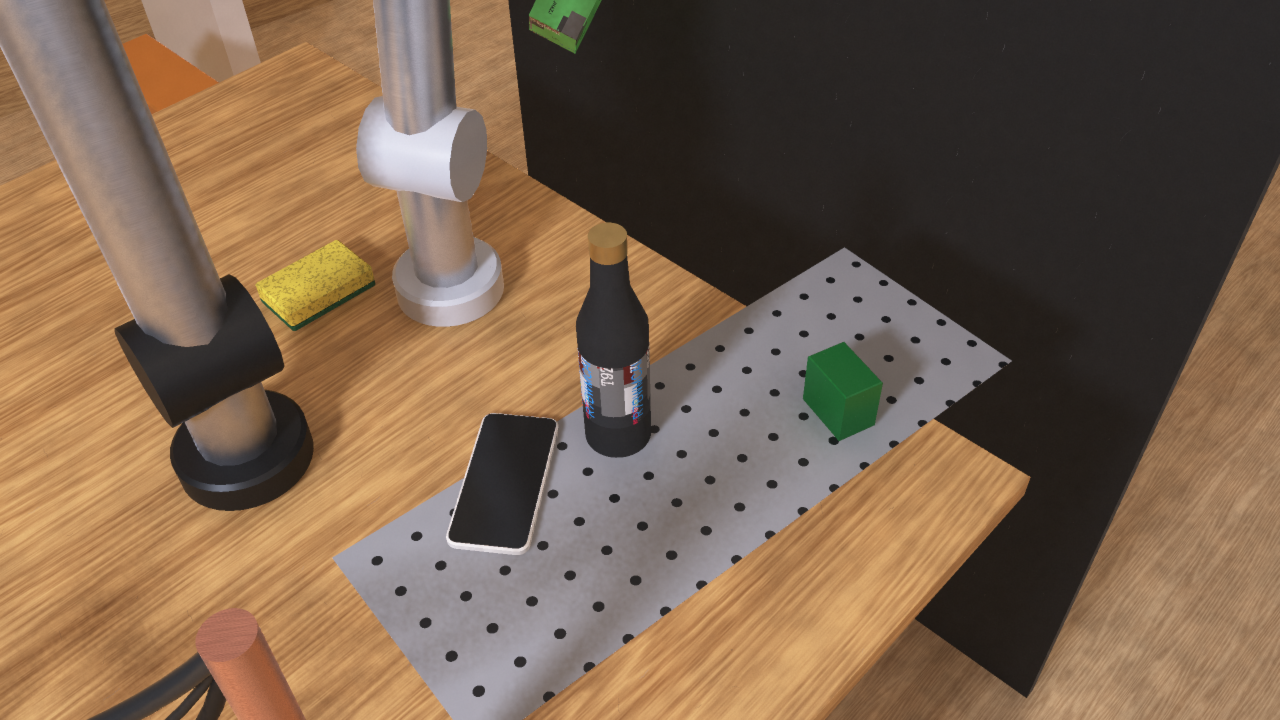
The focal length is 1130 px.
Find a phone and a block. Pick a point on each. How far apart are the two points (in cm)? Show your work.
Phone: pixel (503, 484), depth ~ 97.9 cm
Block: pixel (842, 390), depth ~ 97.9 cm
Gap across the image ~ 30.4 cm
Depth gap = 97.9 - 97.9 = 0.0 cm
Total distance = sqrt(gap across the image**2 + depth gap**2) = sqrt(30.4**2 + 0.0**2) = 30.4 cm
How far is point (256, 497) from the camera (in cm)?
96.7
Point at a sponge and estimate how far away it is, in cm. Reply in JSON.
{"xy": [315, 284], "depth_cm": 113.9}
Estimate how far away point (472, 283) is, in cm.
112.1
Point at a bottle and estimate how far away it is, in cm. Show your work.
Pixel: (613, 350)
Opposite edges: (577, 341), (648, 339)
Apparent span = sqrt((648 - 577)**2 + (341 - 339)**2) = 71 px
Actual span ~ 5.8 cm
Depth = focal length * actual span / apparent span = 1130 * 5.8 / 71 = 92.3 cm
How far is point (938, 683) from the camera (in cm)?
182.1
